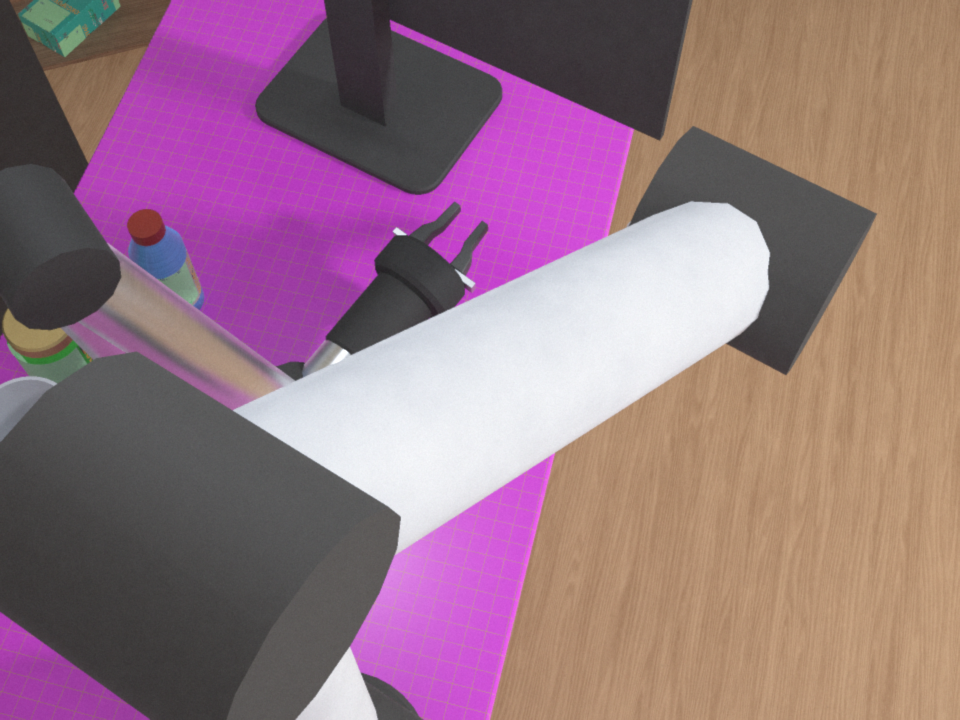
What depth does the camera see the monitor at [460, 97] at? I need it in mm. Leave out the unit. 1222
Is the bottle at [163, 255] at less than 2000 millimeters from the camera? yes
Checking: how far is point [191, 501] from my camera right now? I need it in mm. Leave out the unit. 398
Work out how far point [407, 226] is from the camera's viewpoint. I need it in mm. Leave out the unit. 1159
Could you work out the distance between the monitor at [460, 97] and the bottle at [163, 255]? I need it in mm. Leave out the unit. 370
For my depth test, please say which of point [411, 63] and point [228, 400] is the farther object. point [411, 63]
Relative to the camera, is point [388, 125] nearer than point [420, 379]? no
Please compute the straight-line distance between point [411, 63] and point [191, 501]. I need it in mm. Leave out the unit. 920
